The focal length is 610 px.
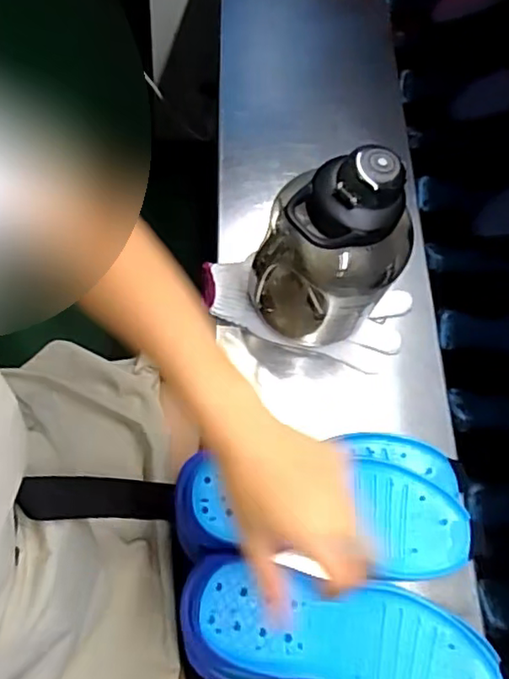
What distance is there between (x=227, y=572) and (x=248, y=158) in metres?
0.47

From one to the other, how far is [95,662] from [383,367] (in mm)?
383

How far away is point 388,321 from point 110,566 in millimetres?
371

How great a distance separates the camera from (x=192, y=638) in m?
0.48

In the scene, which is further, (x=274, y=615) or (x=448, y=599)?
(x=448, y=599)

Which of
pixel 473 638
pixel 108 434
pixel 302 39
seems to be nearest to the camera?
pixel 473 638

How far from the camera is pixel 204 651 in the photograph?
48.1cm

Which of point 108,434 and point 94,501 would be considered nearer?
point 94,501

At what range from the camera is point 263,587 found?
503 mm

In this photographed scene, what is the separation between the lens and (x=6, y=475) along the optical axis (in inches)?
12.89

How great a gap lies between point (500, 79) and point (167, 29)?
2.063 ft

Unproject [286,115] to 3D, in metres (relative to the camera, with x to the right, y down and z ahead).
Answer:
(0.043, -0.298, 0.794)

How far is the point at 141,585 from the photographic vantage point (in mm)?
570

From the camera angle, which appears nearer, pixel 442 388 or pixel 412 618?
pixel 412 618

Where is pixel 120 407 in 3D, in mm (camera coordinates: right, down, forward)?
(-134, 66, 610)

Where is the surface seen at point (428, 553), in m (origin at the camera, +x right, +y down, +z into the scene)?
(0.147, 0.180, 0.559)

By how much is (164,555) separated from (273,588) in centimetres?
13.5

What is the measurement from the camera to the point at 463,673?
52.2 centimetres

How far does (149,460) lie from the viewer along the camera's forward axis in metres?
0.58

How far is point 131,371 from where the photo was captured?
2.105 feet

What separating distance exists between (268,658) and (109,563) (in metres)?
0.16

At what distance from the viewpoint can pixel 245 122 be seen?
30.00 inches

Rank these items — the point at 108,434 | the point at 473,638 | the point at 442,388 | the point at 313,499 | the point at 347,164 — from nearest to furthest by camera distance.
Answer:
the point at 313,499 → the point at 347,164 → the point at 473,638 → the point at 108,434 → the point at 442,388
